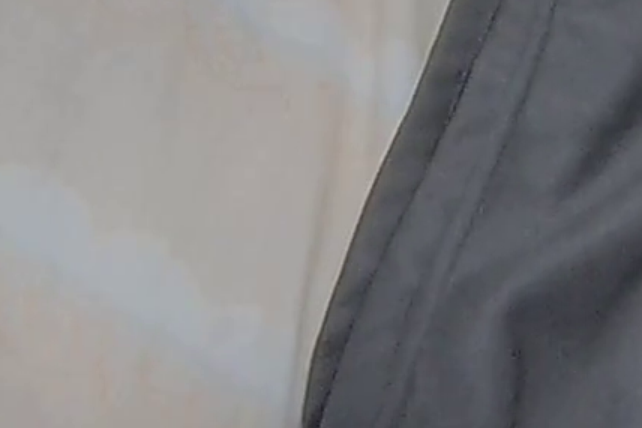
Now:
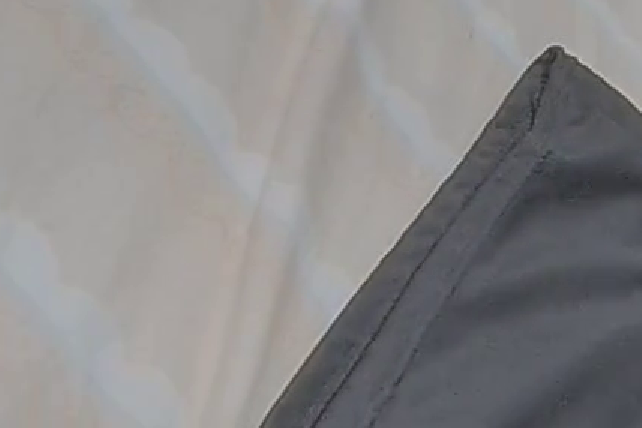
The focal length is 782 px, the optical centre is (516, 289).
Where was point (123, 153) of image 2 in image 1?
out of view
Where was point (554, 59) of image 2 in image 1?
out of view
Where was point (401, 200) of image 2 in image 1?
out of view
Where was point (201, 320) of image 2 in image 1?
out of view
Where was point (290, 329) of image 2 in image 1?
out of view
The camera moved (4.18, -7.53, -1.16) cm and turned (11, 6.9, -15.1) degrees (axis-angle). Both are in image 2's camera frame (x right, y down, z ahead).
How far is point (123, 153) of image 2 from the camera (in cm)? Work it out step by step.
Match in image 1: out of view, so can't triangulate
Depth: about 22.0 cm
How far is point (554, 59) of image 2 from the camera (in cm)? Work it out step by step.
Match in image 1: out of view, so can't triangulate
Depth: about 34.8 cm
